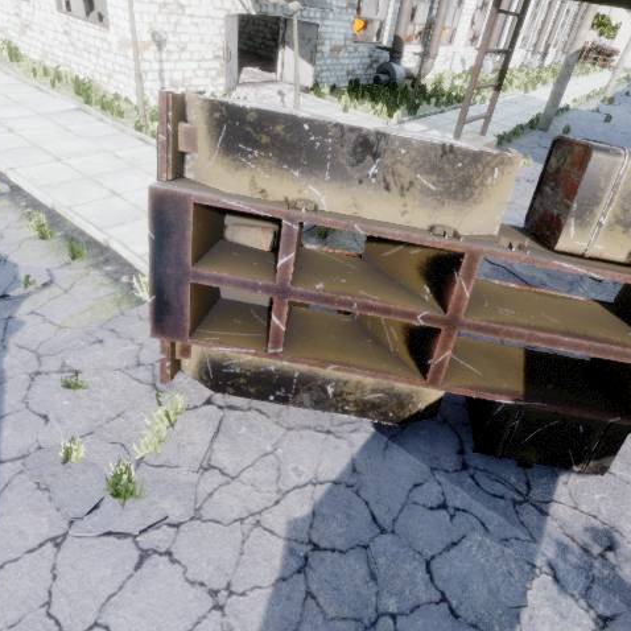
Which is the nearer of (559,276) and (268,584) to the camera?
(268,584)

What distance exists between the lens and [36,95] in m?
11.8

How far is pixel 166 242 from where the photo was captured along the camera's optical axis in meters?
3.52

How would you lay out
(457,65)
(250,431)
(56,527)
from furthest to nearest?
(457,65) > (250,431) > (56,527)

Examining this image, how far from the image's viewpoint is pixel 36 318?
5.28 metres

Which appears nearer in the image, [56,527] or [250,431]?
[56,527]

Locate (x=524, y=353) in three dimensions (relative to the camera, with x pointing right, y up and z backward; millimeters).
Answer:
(2296, -399, -4520)

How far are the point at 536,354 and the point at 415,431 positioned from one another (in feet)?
5.16

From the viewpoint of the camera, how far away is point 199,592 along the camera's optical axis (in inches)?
133

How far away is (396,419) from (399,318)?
131 cm

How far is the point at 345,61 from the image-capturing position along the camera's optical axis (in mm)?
17953

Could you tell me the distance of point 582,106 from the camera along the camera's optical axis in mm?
24447

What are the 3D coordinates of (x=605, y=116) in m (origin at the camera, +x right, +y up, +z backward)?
(16.96, 11.60, -22.45)

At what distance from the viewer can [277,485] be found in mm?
4025

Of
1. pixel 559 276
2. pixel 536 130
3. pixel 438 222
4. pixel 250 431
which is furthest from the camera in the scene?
pixel 536 130

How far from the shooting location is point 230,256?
391 centimetres

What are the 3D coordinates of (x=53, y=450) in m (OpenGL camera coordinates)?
(-2.28, -1.16, -4.03)

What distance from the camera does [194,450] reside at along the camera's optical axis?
4.16 meters

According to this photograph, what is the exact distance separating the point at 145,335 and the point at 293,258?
2.68 meters

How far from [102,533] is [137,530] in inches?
10.2

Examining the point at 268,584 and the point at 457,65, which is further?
the point at 457,65

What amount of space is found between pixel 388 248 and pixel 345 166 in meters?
1.02

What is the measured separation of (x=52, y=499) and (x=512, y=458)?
4.19 metres
